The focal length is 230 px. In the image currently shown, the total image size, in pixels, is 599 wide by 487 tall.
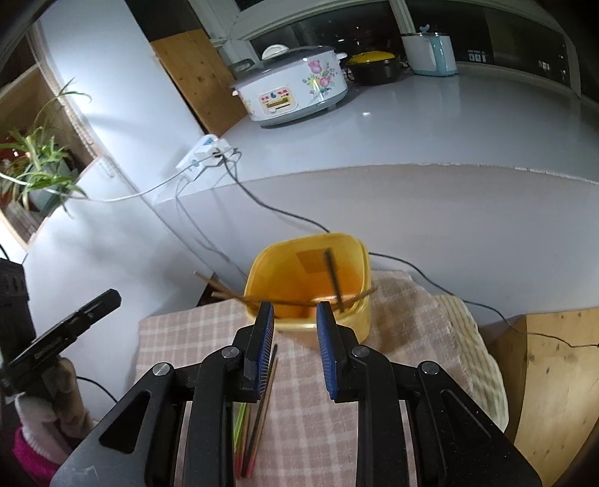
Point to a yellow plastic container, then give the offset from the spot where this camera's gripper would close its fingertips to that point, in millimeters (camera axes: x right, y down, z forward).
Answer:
(311, 277), offset (23, 5, 209)

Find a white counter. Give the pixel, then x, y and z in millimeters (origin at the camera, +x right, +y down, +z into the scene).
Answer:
(412, 123), at (185, -197, 290)

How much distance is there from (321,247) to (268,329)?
0.20m

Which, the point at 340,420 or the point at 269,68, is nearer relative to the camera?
the point at 340,420

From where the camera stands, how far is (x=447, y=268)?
0.34m

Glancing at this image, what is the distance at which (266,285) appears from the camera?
0.30 m

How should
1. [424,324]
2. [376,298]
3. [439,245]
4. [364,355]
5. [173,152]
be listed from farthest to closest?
[173,152] → [376,298] → [439,245] → [424,324] → [364,355]

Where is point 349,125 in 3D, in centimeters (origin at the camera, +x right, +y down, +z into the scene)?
(9.6, -21.6, 35.4)

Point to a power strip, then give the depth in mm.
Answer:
[204,150], 425 mm

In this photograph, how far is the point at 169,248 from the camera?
0.58 m

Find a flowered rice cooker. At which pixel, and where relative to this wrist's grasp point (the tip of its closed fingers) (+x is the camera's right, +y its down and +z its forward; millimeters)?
[296, 90], offset (1, -354, 253)

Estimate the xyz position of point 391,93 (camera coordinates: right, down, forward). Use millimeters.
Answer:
(226, -365, 417)

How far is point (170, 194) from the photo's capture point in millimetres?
490

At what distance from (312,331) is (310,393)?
12.8 cm

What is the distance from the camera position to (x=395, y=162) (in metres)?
0.24

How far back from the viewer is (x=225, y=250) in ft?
1.90

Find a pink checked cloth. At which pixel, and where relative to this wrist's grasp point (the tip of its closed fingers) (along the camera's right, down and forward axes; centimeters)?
[300, 375], offset (0.6, 15.1, 17.8)

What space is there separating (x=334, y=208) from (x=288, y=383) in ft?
0.89

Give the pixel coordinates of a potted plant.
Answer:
(37,168)

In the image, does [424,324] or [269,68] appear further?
[269,68]

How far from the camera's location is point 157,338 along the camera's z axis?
1.494 feet

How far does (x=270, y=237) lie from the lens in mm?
460

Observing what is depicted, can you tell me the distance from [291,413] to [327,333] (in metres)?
0.27
